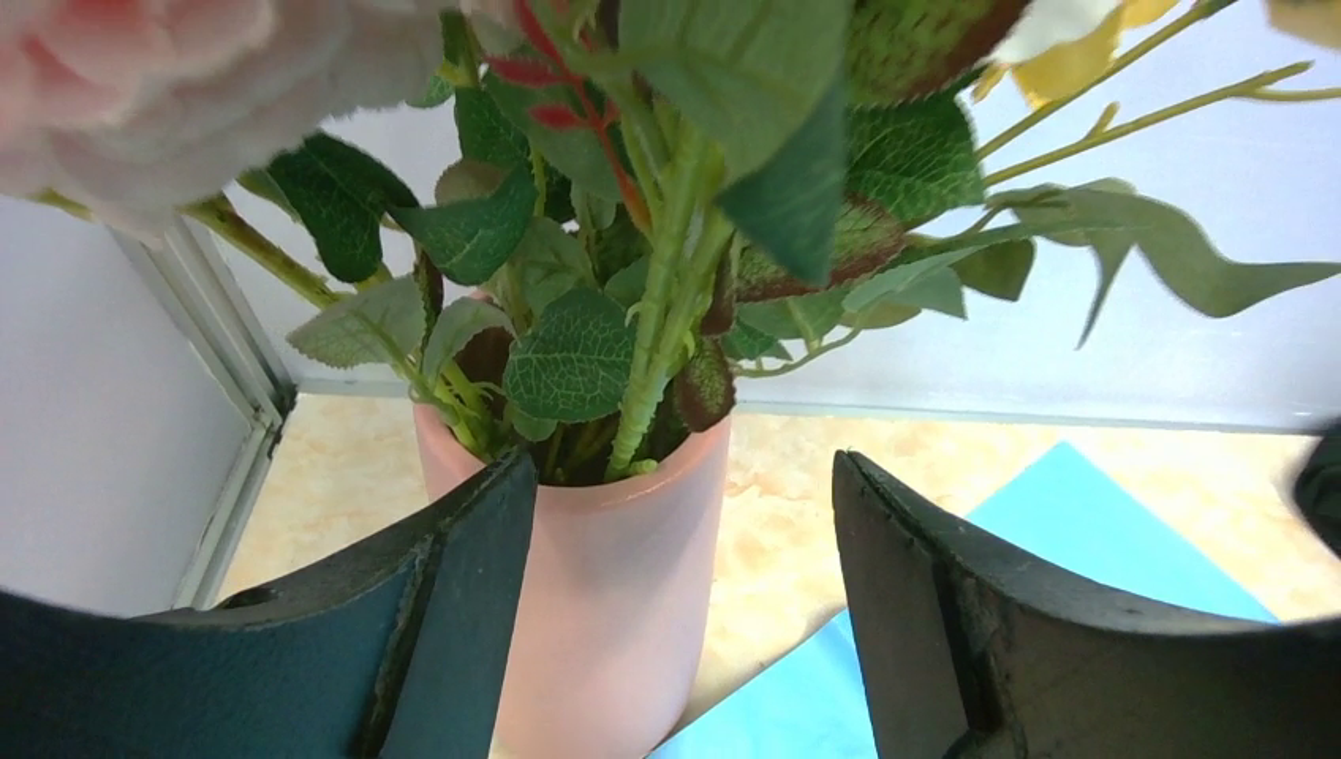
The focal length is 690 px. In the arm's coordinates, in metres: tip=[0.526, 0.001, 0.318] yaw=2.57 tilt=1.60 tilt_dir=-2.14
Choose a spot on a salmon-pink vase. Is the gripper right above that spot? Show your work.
Salmon-pink vase: at (617, 584)
Going straight down, the gripper lands at: (682, 468)
Error right in the image ≈ -0.013 m
Error up in the image ≈ 0.004 m
Image right, in the arm's axes = (cos(yaw), sin(yaw)) = (cos(2.57), sin(2.57)) = (-0.841, 0.541)
Image up, in the arm's axes = (-sin(yaw), cos(yaw)) = (-0.541, -0.841)
Move = error right × image right + error up × image up = -0.013 × (-0.841, 0.541) + 0.004 × (-0.541, -0.841) = (0.009, -0.010) m
Goal = tip + move = (0.526, 0.001) + (0.009, -0.010) = (0.535, -0.009) m
Distance to move = √(0.009² + (-0.010)²) = 0.013 m
Lined up (within 0.02 m)? 0.013 < 0.02, so yes
